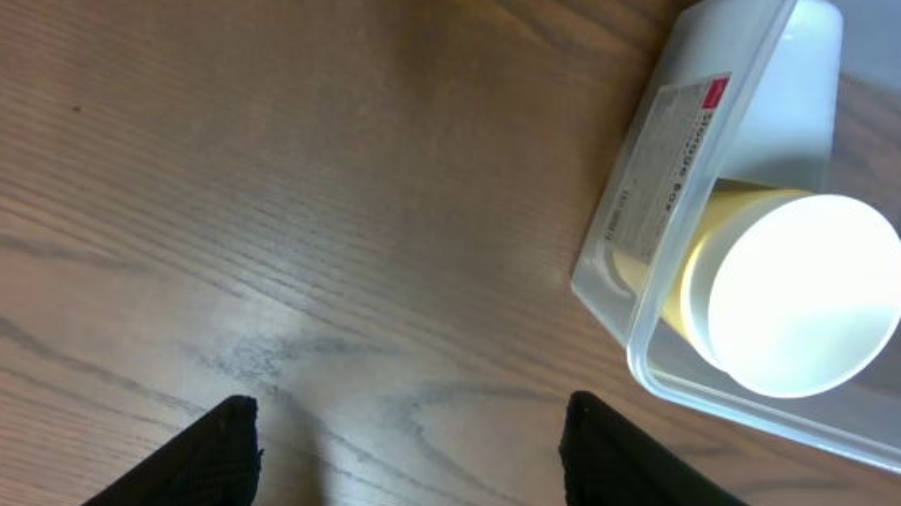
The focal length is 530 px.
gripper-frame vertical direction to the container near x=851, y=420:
down
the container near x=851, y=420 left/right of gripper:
right
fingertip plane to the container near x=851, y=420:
11cm
